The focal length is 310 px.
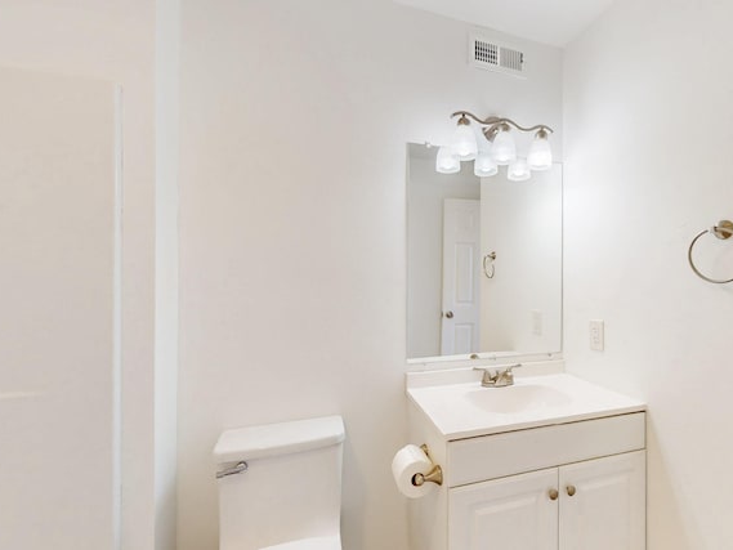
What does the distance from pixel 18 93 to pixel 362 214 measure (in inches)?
39.9

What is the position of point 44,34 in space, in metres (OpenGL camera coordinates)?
(-0.85, 0.64, -0.83)

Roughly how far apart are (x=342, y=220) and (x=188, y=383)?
826mm

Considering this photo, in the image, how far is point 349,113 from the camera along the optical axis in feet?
4.16

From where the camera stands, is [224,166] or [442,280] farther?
[442,280]

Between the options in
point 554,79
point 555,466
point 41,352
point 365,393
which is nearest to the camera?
point 41,352

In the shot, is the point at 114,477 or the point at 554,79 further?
the point at 554,79

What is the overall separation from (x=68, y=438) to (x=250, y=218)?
0.81 meters

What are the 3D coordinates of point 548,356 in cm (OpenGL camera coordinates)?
(90, -40, -150)

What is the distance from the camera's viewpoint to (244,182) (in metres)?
1.16

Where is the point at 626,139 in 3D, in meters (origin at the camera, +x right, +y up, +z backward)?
(1.05, 0.54, -1.21)

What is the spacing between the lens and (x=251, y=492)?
3.35ft

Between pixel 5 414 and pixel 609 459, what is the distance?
1.82 metres

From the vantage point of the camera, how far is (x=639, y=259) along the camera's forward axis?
116cm

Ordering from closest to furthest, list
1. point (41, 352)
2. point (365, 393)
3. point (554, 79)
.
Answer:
point (41, 352)
point (365, 393)
point (554, 79)

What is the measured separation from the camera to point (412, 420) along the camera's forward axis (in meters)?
1.26

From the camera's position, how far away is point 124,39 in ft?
2.84

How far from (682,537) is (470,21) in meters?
2.16

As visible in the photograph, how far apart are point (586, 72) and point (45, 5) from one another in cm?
198

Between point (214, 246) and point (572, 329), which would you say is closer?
point (214, 246)

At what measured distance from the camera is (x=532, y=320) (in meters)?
1.50

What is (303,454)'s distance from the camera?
107cm

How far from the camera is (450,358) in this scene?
1.38 meters
